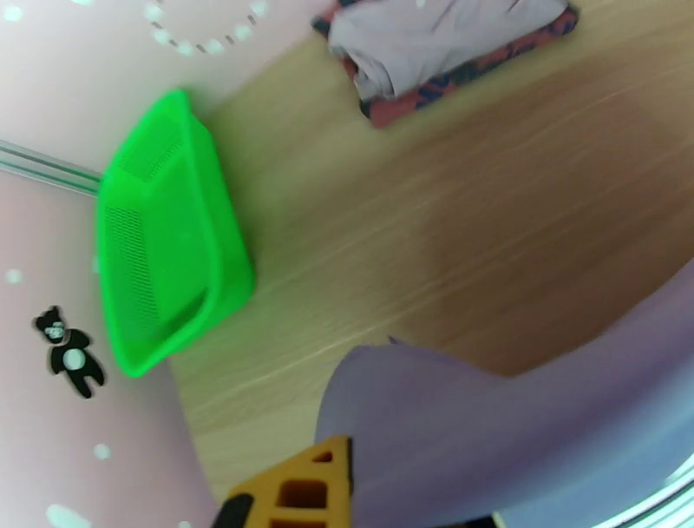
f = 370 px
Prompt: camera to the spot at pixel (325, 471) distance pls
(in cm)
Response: Somewhere near 7.1 centimetres.

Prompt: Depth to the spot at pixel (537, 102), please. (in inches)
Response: Looks like 12.2 inches.

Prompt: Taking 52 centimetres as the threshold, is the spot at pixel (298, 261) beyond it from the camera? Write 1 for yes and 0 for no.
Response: 0

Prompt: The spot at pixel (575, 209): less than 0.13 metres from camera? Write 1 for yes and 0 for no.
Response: 0

